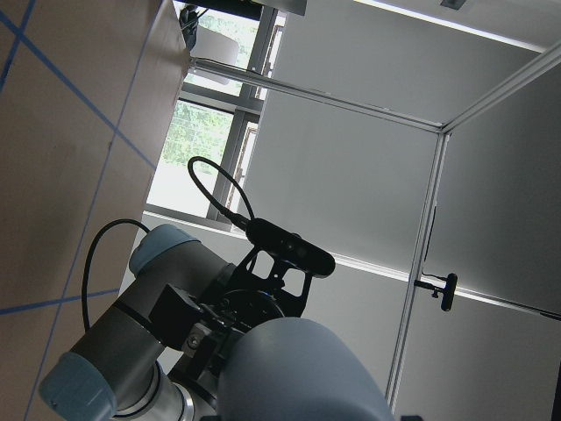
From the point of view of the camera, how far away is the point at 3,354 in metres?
0.713

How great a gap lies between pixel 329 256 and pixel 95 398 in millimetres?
272

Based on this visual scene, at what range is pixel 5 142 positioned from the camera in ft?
1.900

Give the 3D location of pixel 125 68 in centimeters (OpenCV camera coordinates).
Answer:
(-34.5, -31.9, 90.6)

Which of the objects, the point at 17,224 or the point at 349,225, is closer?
the point at 17,224

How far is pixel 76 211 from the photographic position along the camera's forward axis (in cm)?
85.5

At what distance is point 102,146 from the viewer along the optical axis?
2.950ft

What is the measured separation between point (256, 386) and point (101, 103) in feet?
2.698

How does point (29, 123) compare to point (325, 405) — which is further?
point (29, 123)

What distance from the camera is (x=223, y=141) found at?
2.850 m

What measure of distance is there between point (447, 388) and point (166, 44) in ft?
8.250

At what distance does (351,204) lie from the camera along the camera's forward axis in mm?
2643

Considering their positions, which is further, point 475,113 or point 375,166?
point 375,166

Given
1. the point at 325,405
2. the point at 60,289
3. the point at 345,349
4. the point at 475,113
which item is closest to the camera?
the point at 325,405

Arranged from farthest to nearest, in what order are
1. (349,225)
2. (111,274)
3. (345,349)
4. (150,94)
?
(349,225) > (111,274) > (150,94) > (345,349)

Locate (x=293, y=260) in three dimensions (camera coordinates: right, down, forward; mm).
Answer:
(12, 44, 376)

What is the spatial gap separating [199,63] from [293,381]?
136.4 centimetres

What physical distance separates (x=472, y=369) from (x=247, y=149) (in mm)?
2049

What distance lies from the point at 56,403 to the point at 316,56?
8.729ft

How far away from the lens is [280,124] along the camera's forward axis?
8.646ft

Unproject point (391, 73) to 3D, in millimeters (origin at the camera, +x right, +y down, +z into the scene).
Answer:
(748, -938, 2745)

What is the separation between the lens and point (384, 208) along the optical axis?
8.715ft

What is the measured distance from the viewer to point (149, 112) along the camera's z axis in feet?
3.705
